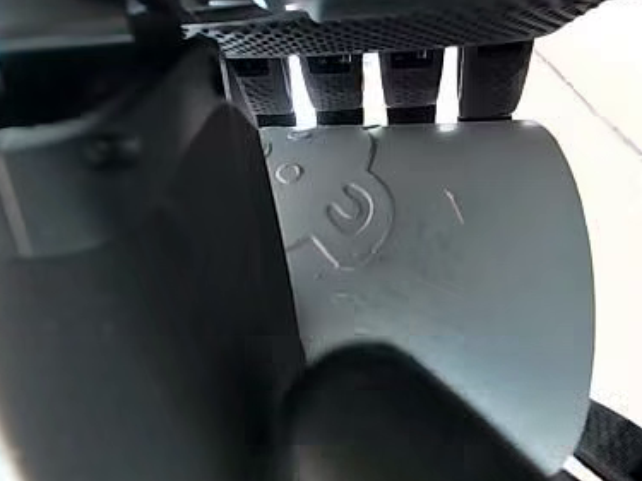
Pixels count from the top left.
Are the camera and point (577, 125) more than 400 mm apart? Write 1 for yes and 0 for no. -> 1
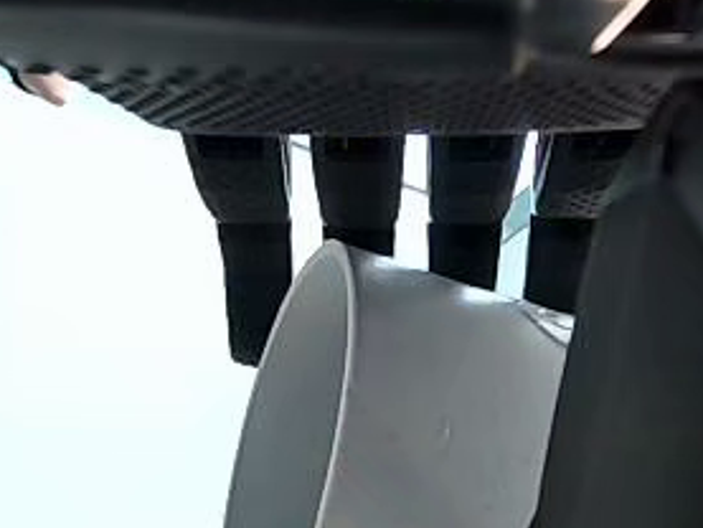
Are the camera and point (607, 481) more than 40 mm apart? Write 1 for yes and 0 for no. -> 1
